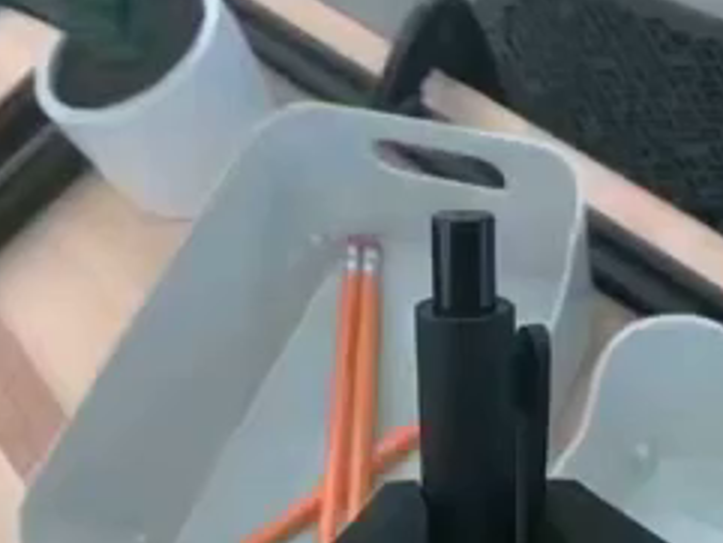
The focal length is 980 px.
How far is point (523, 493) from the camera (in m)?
0.102
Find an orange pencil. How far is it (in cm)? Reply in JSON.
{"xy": [394, 448], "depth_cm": 37.2}
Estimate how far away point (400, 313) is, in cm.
40.4
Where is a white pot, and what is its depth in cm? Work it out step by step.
Location: (160, 142)
Opposite edges: (90, 161), (237, 24)
Size in pixels = √((237 - 90)² + (161 - 24)²) = 201 px
True size ≈ 9.2 cm
Distance from the camera = focal length · true size / size in pixels = 980 · 9.2 / 201 = 44.9 cm
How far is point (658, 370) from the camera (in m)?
0.294
